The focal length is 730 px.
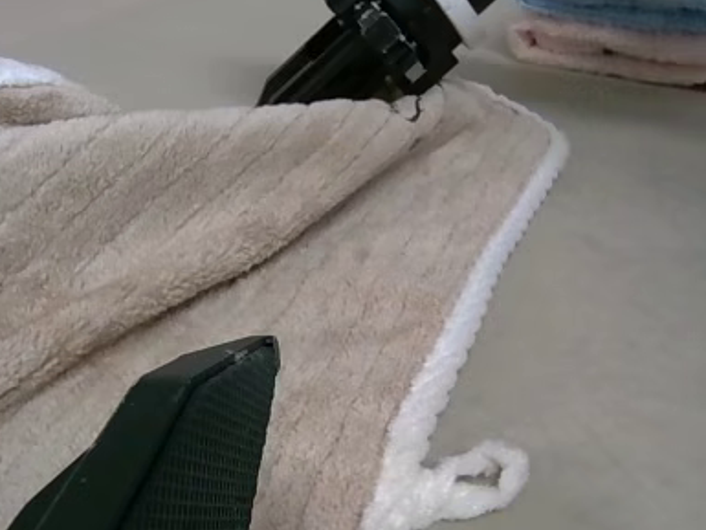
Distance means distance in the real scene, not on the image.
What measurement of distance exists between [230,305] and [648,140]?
0.734 feet

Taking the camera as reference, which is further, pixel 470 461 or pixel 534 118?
pixel 534 118

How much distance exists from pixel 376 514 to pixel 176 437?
10.6 cm

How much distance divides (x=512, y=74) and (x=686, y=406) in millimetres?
280

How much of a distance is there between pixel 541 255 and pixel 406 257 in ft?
0.163

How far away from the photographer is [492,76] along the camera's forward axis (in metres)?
0.424

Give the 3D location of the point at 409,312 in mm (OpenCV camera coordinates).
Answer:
(18, 15, 228)

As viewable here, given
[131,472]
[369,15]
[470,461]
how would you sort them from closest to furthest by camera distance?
[131,472]
[470,461]
[369,15]

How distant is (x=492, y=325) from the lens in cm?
22.5

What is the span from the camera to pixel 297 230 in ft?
0.859

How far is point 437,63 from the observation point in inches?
12.23

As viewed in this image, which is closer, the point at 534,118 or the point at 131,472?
the point at 131,472

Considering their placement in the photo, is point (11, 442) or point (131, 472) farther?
point (11, 442)

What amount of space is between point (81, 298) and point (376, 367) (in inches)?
3.47

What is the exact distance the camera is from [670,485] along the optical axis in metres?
0.171

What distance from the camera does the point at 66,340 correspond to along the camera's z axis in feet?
0.688

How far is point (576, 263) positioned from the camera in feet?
0.828

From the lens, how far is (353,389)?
0.201m

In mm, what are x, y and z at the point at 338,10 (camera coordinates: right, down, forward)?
(-5, -106, 306)

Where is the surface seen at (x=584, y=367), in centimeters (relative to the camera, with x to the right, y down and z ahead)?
(6.9, 3.1, 20.8)

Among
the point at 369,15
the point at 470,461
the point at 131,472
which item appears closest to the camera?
the point at 131,472

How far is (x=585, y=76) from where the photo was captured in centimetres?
42.0

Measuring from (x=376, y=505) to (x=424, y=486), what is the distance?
0.013 metres
